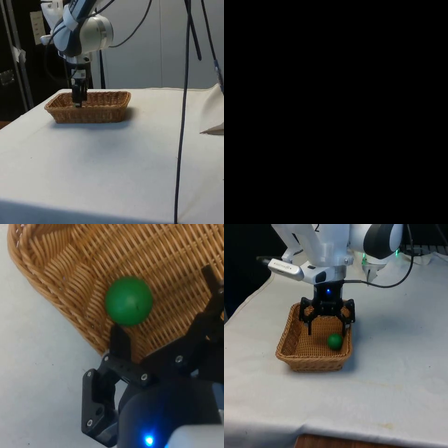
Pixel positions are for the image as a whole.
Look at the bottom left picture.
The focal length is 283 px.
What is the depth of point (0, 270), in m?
0.281
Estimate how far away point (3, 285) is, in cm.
29.0
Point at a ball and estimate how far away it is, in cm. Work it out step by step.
Location: (129, 300)
Edge pixels: (128, 276), (128, 326)
Size in pixels = 326 - 276 = 50 px
True size ≈ 4.6 cm
Depth = focal length · true size / size in pixels = 283 · 4.6 / 50 = 26.0 cm
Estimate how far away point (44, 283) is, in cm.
21.9
